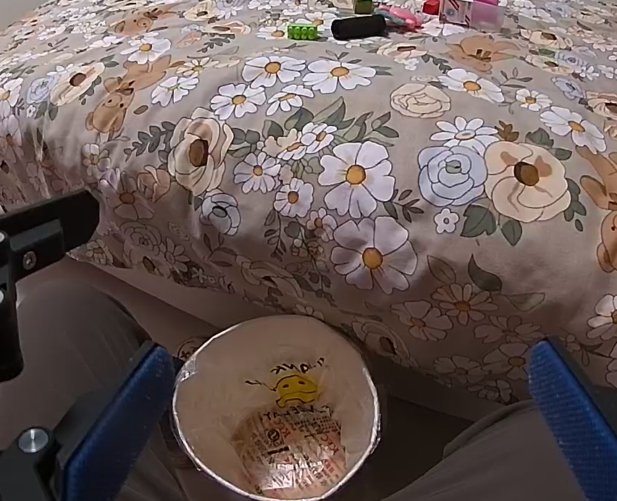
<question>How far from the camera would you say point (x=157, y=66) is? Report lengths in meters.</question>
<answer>Around 0.561 meters.</answer>
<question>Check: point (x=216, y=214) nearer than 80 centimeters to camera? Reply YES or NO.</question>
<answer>YES</answer>
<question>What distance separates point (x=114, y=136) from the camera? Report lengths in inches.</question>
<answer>Point (x=114, y=136) sits about 19.8 inches away.</answer>
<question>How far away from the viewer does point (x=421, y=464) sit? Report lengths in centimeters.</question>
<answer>Its depth is about 70.3 centimeters.</answer>
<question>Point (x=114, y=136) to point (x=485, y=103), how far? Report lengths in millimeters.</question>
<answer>Straight line: 438 millimeters.</answer>
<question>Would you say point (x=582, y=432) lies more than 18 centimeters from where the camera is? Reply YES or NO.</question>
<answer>NO</answer>
